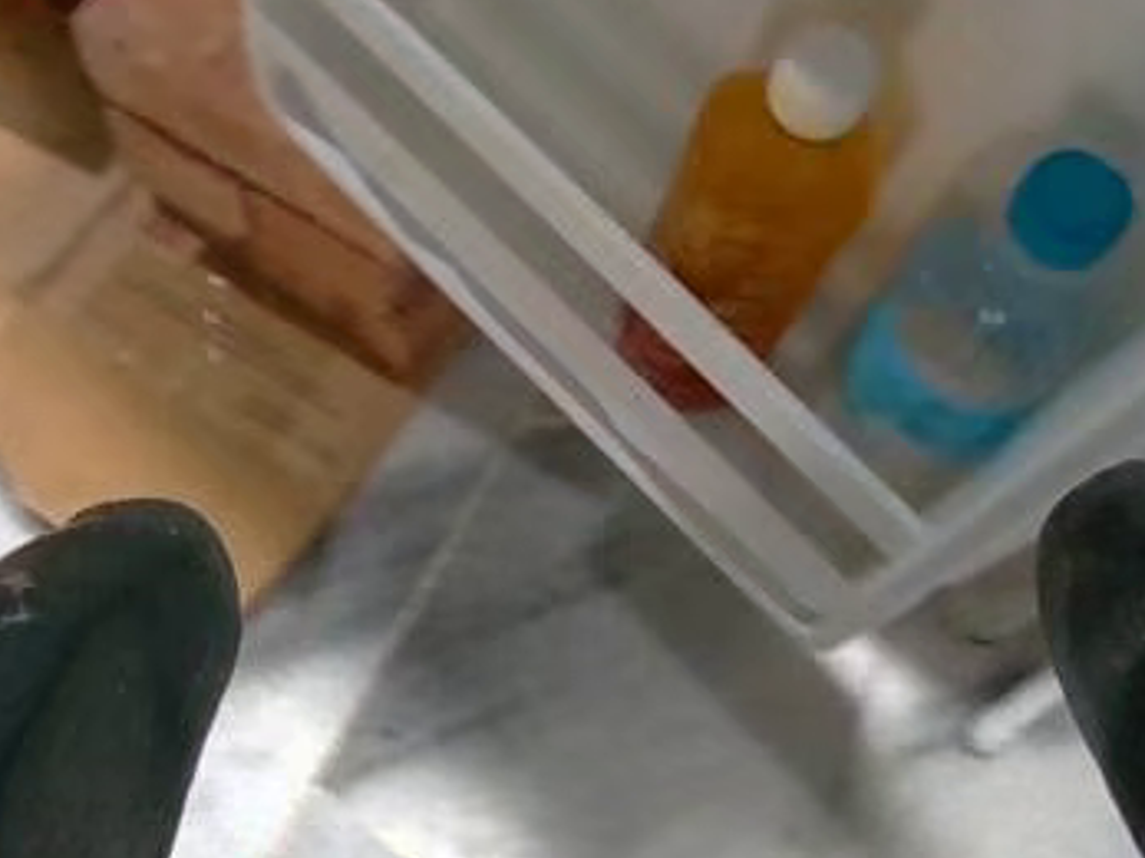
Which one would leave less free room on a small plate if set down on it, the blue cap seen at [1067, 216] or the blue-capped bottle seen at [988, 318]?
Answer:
The blue-capped bottle.
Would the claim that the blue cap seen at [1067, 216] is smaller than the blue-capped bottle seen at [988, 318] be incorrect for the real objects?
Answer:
No.
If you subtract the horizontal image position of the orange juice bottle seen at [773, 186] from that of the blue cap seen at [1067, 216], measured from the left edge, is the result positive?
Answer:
Yes.
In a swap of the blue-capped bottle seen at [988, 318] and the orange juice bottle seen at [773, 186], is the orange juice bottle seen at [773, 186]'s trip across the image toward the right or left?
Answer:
Right.
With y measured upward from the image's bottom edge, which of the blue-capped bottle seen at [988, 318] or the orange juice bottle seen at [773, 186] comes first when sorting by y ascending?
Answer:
The blue-capped bottle.
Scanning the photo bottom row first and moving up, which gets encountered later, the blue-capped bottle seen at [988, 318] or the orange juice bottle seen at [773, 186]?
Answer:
The orange juice bottle.
